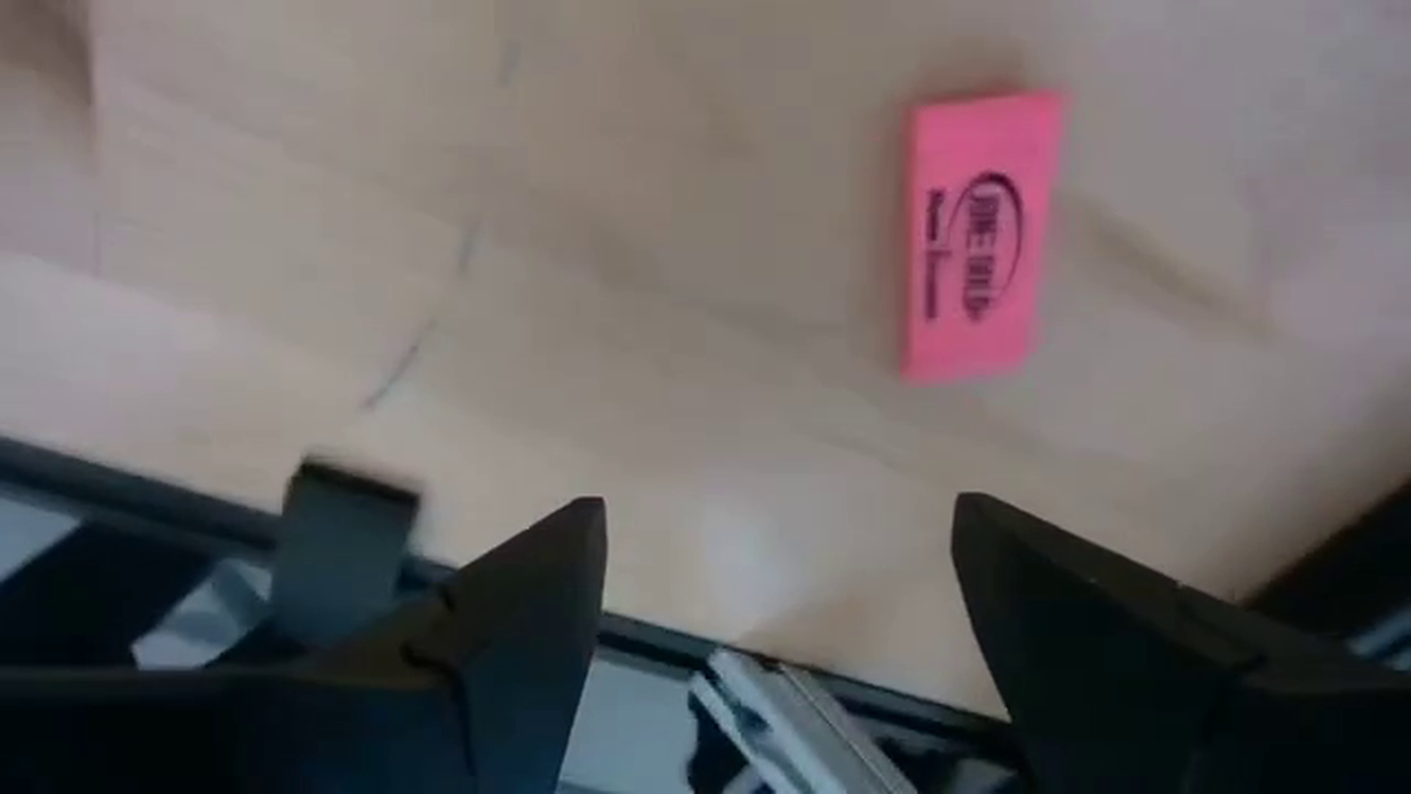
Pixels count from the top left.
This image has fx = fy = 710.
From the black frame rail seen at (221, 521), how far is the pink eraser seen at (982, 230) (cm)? 16.9
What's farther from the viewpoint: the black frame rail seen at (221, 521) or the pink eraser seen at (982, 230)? black frame rail
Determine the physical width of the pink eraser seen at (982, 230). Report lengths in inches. 0.9
